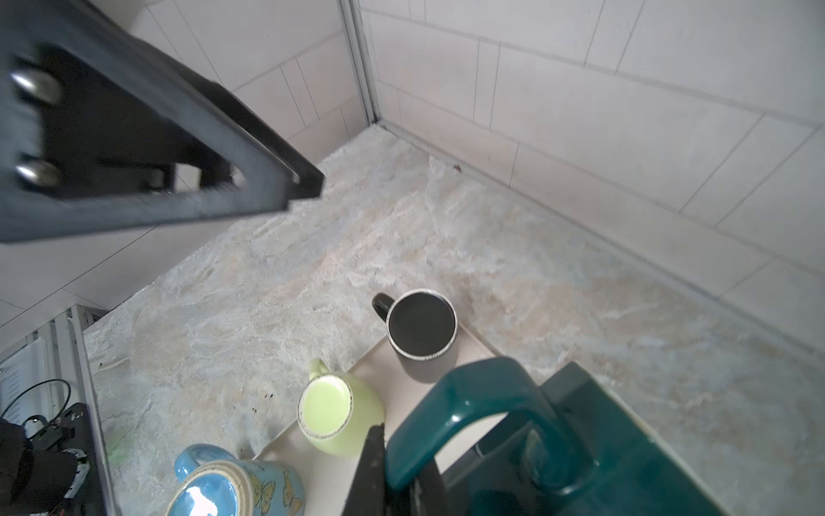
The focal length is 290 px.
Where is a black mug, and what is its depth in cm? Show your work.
Pixel: (422, 321)
Edge pixels: (391, 345), (455, 314)
Size in pixels = sqrt((455 - 391)**2 + (345 - 314)**2) = 71 px
True size ~ 7.6 cm
Depth = focal length * true size / size in pixels = 290 * 7.6 / 71 = 31.0 cm
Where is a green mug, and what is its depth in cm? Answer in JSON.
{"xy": [339, 405], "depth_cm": 28.2}
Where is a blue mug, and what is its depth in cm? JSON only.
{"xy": [227, 486], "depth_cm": 25.1}
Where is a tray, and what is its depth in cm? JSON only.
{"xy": [328, 471], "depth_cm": 34.7}
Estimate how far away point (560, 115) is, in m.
0.411
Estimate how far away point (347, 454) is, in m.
0.317
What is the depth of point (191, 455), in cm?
29.0
